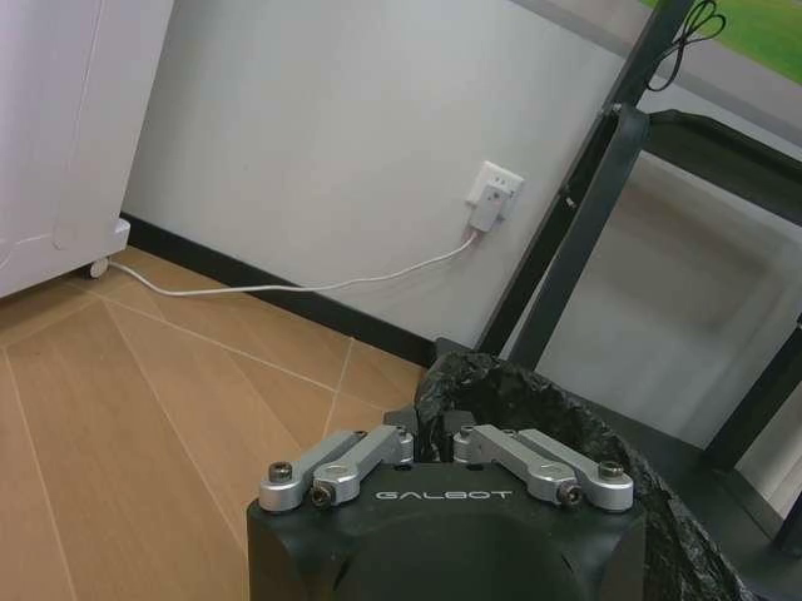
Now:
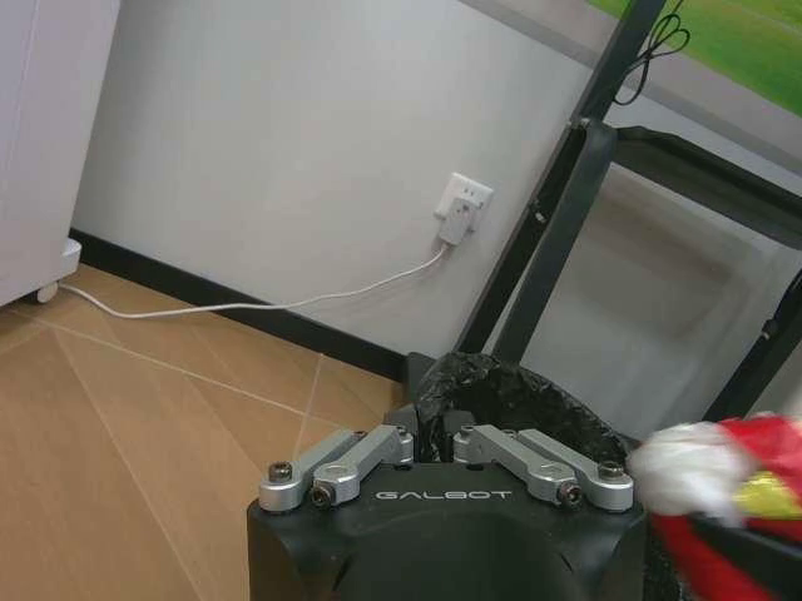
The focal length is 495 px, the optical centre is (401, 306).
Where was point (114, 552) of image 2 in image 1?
[161, 497]
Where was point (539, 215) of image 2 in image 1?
[569, 201]
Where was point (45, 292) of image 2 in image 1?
[97, 267]
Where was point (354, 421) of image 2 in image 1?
[383, 400]
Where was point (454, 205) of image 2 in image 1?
[485, 193]
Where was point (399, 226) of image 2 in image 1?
[430, 213]
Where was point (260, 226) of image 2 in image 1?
[296, 211]
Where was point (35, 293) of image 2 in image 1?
[89, 267]
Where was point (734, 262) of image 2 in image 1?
[769, 254]
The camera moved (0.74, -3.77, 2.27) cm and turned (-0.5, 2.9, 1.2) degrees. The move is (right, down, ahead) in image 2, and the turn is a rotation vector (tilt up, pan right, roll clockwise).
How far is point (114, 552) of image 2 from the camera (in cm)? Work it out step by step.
Same point in image 1: (161, 497)
Lens distortion: small
With the camera's turn undone = (161, 497) rotated by (0.5, -2.9, -1.2) degrees = (134, 502)
Disparity in y = 502 - 552 = -50 px
Pixels from centre = 502 - 306 = 196 px
Depth = (focal length × move down - pixels from centre × move ahead) / disparity = (495 × (-3.77) - 196 × 2.27) / (-50) = (-1866.15 - 444.92) / (-50) = -2311.07 / (-50) = 46.2 cm
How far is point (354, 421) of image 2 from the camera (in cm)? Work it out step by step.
Same point in image 1: (383, 400)
Lens distortion: small
With the camera's turn undone = (383, 400) rotated by (0.5, -2.9, -1.2) degrees = (360, 396)
Disparity in y = 396 - 421 = -25 px
Pixels from centre = 396 - 306 = 90 px
Depth = (focal length × move down - pixels from centre × move ahead) / disparity = (495 × (-3.77) - 90 × 2.27) / (-25) = (-1866.15 - 204.3) / (-25) = -2070.45 / (-25) = 82.8 cm
